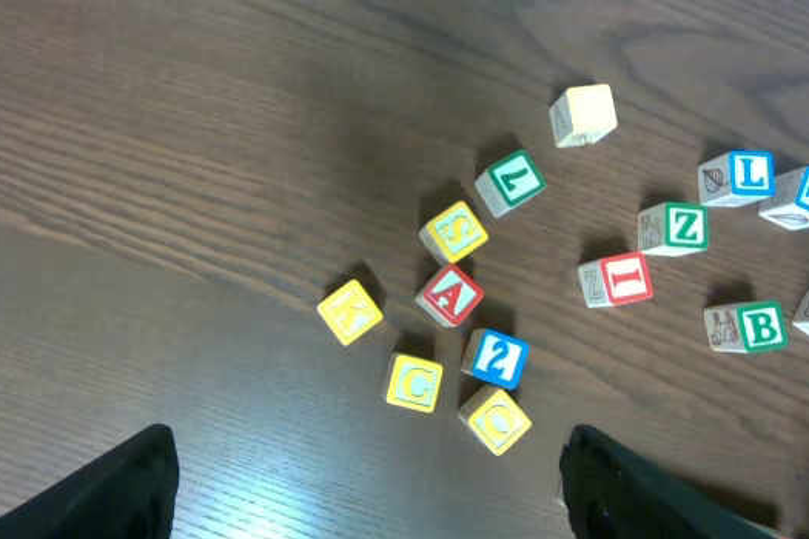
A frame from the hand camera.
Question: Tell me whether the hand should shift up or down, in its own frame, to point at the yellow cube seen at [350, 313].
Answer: Move the gripper down.

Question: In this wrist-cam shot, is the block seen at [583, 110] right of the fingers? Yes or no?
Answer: yes

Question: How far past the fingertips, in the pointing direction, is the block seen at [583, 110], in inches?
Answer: 10.7 inches along the approach axis.

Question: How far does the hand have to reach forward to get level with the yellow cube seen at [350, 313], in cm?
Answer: 19.4 centimetres or so.

